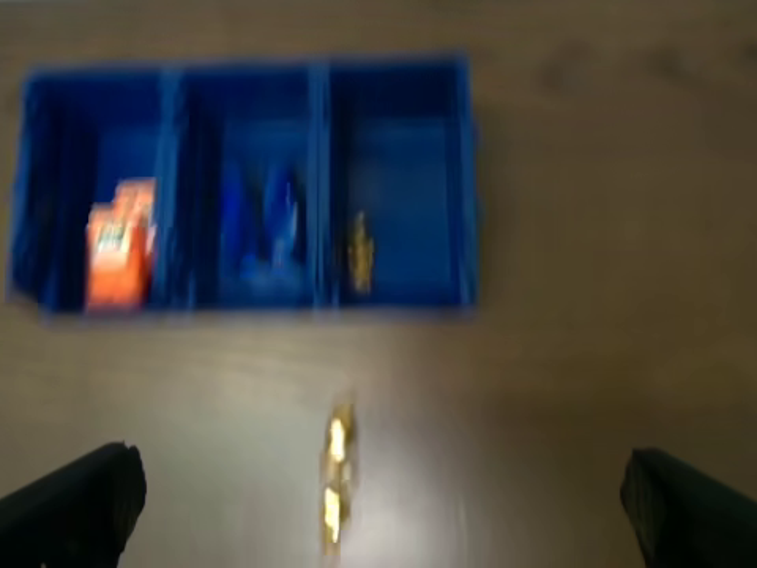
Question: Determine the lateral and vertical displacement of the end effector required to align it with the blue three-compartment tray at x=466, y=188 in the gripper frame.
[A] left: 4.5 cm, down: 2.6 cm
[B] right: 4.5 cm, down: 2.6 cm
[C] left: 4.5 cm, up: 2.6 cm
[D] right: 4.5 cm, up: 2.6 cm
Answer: [B] right: 4.5 cm, down: 2.6 cm

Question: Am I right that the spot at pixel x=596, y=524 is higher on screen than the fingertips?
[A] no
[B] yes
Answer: [A] no

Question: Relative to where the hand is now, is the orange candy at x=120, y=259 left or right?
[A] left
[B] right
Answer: [A] left

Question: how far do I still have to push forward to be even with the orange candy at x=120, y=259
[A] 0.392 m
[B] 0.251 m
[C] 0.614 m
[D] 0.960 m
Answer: [B] 0.251 m

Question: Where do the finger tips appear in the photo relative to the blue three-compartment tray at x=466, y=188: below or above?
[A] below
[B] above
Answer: [A] below

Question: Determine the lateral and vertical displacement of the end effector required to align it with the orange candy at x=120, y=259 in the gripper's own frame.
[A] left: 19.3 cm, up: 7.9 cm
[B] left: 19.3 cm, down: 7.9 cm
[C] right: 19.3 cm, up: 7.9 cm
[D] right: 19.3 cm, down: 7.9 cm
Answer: [B] left: 19.3 cm, down: 7.9 cm

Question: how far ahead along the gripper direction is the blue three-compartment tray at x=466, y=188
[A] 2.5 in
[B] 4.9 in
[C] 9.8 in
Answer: [C] 9.8 in

